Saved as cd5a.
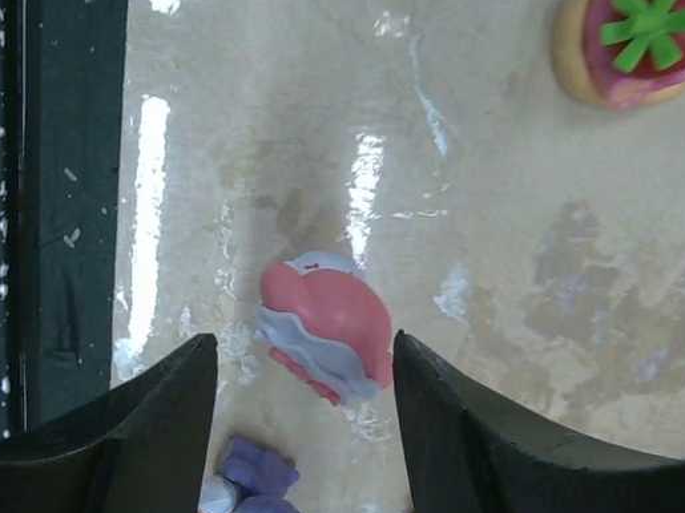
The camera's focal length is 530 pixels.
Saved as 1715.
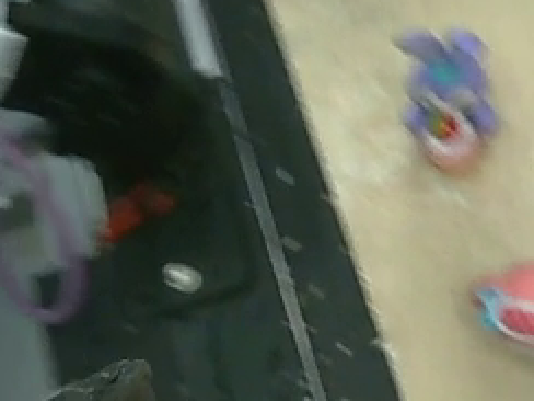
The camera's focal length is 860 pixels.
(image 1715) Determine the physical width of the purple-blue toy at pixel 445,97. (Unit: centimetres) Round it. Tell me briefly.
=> About 4 centimeters across.
